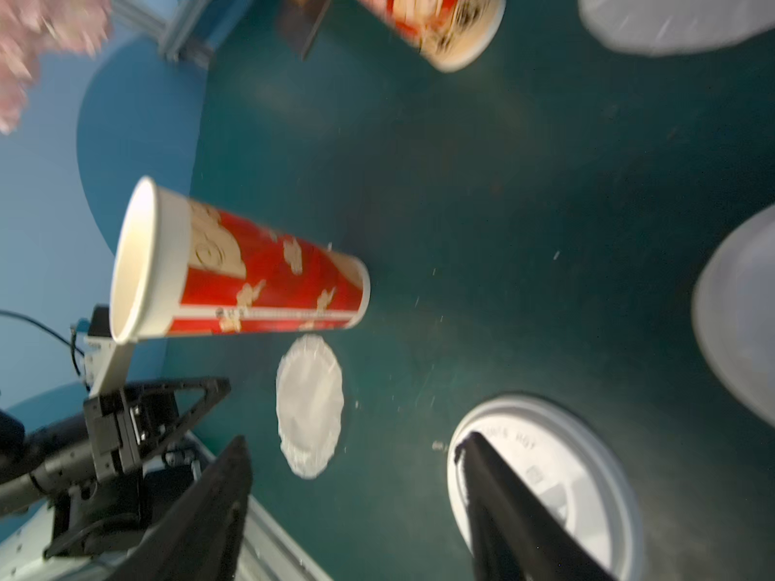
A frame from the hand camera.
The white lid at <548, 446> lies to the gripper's right.
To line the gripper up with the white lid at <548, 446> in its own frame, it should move 9.8 centimetres to the right and 5.5 centimetres down.
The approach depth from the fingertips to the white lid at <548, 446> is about 4.8 centimetres.
